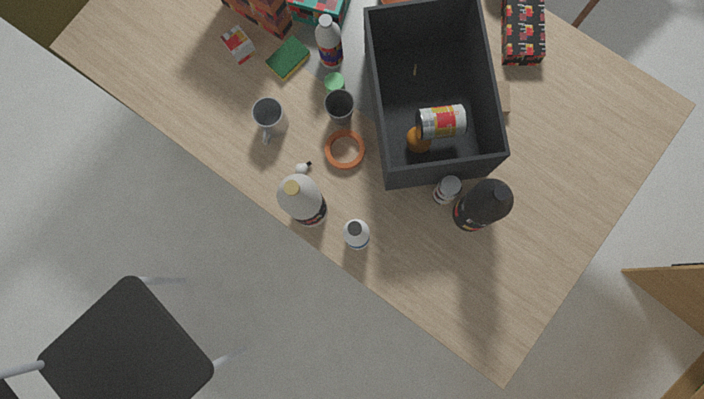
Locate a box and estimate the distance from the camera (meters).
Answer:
[522,32], 1.252 meters

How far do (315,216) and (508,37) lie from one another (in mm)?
667

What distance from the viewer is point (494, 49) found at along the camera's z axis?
1312 millimetres

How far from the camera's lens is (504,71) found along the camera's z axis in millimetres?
1301

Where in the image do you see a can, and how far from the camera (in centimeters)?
[447, 189], 112.1 centimeters

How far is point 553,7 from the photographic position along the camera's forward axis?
219.9 cm

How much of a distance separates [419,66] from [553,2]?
125.7cm

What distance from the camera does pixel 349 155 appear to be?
128.1 cm

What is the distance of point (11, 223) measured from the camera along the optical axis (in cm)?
213.6

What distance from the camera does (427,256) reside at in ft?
4.04

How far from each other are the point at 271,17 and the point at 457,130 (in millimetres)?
536

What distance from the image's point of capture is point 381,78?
4.289ft

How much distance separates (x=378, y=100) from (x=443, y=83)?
11.99 inches

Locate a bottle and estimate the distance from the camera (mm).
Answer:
(356, 233), 1016 mm

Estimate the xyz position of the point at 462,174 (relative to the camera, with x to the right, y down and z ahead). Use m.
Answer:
(0.261, -0.060, 1.178)

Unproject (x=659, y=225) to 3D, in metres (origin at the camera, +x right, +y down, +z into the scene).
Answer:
(1.258, 0.107, 2.028)

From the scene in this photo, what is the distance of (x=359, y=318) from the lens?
201.4cm

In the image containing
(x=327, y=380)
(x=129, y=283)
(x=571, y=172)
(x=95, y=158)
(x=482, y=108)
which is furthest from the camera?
(x=95, y=158)

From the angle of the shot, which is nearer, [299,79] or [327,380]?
[299,79]

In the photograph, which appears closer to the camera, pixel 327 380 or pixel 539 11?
pixel 539 11
